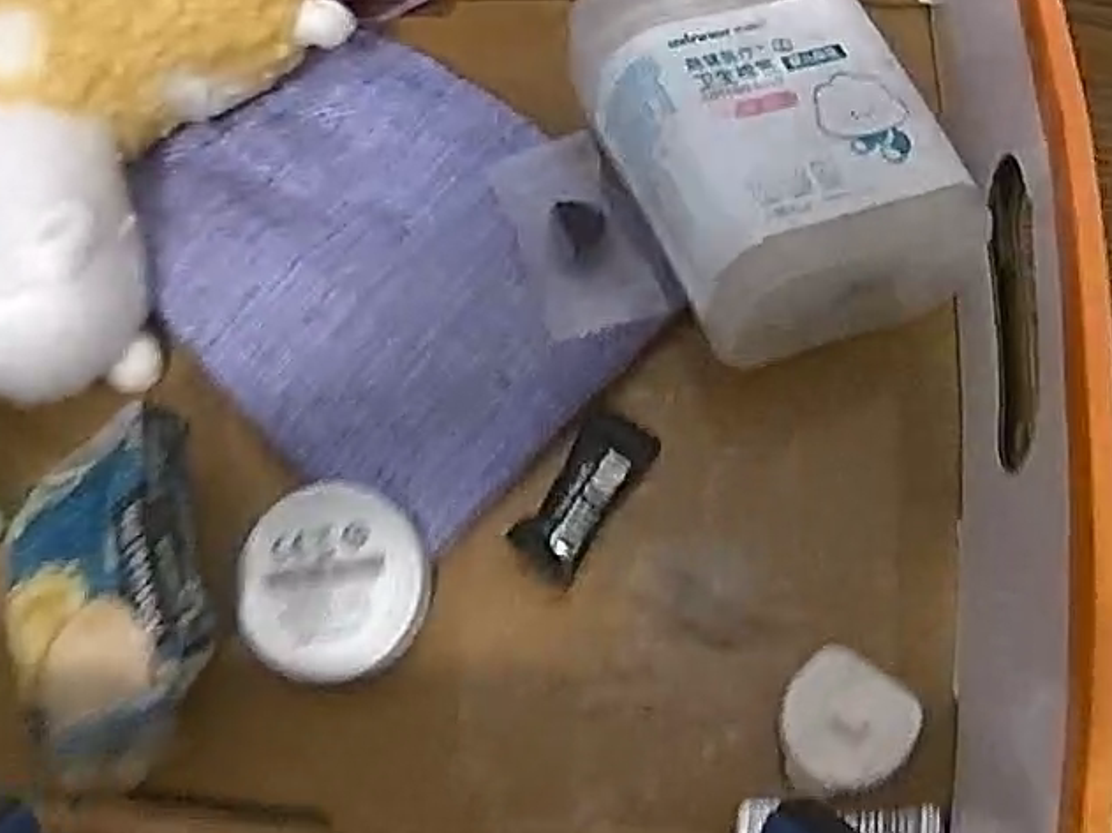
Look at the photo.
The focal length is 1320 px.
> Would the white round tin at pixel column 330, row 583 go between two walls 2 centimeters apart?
no
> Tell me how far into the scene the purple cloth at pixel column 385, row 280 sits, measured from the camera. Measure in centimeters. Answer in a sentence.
The z-distance from the camera to the purple cloth at pixel column 385, row 280 is 28.4 centimeters.
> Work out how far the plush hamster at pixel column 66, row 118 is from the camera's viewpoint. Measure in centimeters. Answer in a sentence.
From the lens, the plush hamster at pixel column 66, row 118 is about 27.8 centimeters away.
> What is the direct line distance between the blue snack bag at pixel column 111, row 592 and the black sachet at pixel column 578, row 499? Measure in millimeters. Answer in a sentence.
In the real scene, the blue snack bag at pixel column 111, row 592 and the black sachet at pixel column 578, row 499 are separated by 96 millimeters, point to point.
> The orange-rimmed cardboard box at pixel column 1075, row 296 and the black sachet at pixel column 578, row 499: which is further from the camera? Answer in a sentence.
Comparing the black sachet at pixel column 578, row 499 and the orange-rimmed cardboard box at pixel column 1075, row 296, the more distant object is the black sachet.
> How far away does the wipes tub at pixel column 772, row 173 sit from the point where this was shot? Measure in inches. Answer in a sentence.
The distance between the lens and the wipes tub at pixel column 772, row 173 is 9.3 inches.
